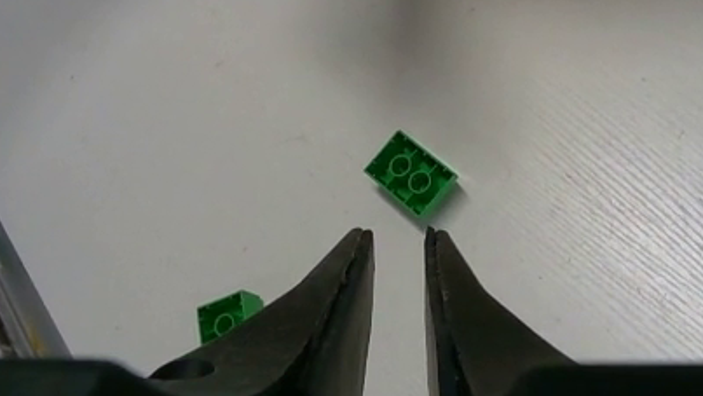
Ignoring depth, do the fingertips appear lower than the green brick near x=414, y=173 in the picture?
Yes.
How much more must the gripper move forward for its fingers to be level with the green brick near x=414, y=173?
0.157 m.
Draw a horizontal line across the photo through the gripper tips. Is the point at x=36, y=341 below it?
Yes.
